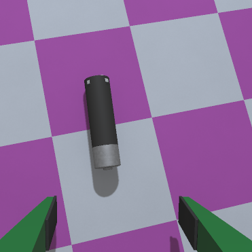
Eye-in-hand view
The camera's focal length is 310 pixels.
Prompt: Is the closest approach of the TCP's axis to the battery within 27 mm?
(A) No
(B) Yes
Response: A

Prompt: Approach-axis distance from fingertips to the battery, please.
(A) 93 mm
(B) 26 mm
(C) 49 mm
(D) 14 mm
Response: D

